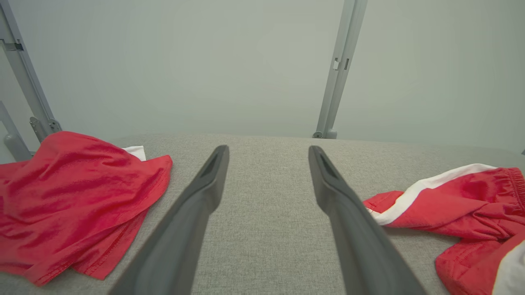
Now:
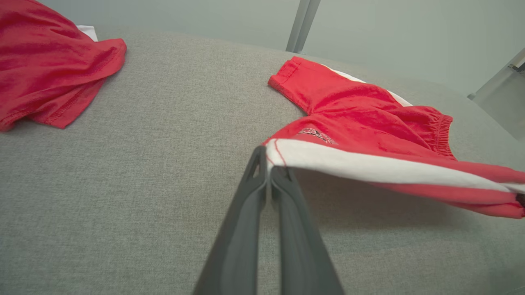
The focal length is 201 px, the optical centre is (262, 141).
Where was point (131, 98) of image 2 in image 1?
hidden
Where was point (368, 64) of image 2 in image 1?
[405, 133]
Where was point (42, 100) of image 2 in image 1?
[84, 248]
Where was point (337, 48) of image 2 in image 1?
[368, 122]
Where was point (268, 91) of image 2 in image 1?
hidden
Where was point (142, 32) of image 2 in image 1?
[185, 140]
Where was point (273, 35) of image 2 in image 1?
[303, 119]
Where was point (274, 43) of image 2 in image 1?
[304, 125]
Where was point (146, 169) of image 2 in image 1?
out of view
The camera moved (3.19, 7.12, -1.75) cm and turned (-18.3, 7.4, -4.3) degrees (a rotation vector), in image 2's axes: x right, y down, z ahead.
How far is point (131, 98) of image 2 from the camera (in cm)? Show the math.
In image 1: hidden, so can't triangulate
Estimated depth ≈ 24.8 cm
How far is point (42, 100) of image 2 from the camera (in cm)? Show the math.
In image 1: (84, 248)
Lens distortion: too large to triangulate
Estimated depth ≈ 19.1 cm
